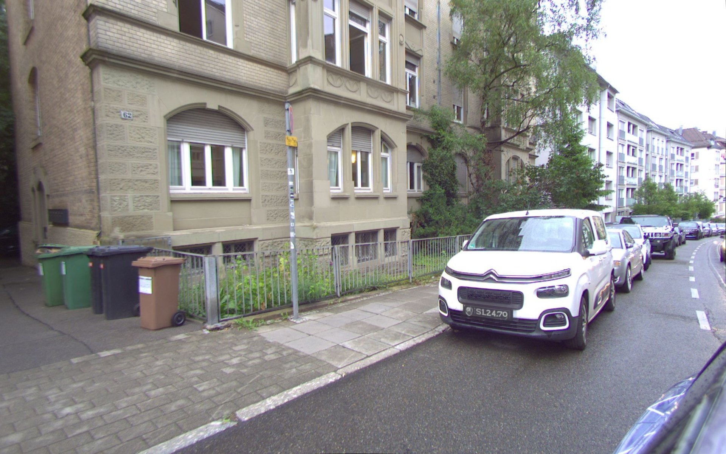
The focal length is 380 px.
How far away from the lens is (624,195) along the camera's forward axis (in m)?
48.8

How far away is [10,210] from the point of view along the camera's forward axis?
786 inches

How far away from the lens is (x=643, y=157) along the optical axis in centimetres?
5426

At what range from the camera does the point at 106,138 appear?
23.1 feet

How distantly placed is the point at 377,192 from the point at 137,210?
6407 millimetres

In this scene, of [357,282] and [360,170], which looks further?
[360,170]

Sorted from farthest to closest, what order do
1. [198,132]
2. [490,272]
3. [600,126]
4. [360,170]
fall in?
[600,126]
[360,170]
[198,132]
[490,272]

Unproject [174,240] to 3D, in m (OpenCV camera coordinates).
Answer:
(-3.90, 0.37, 7.98)

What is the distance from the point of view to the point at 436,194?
51.5ft

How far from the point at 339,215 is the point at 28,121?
1125cm

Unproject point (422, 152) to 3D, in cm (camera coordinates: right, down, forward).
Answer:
(272, -283, 1574)

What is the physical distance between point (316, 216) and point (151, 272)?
5.14 m

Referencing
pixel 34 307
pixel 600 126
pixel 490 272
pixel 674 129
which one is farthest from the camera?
pixel 674 129

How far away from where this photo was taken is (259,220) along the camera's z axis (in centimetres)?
961

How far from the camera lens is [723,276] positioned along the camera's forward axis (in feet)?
34.5

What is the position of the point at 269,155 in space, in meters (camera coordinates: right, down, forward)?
(-2.30, -1.69, 9.77)

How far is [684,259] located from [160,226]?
62.9ft

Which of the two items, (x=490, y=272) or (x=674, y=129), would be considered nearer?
(x=490, y=272)

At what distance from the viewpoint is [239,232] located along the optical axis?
9109 millimetres

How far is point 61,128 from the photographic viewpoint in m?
9.34

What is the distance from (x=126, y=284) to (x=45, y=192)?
7.87 m

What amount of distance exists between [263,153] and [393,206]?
14.9 feet

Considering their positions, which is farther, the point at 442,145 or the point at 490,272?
the point at 442,145
